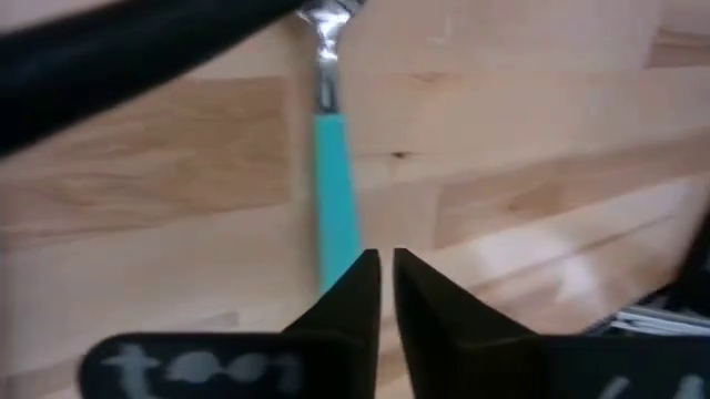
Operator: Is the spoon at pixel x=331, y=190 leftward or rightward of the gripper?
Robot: left
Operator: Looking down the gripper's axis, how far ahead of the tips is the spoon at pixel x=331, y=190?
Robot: 1.6 inches from the fingertips.
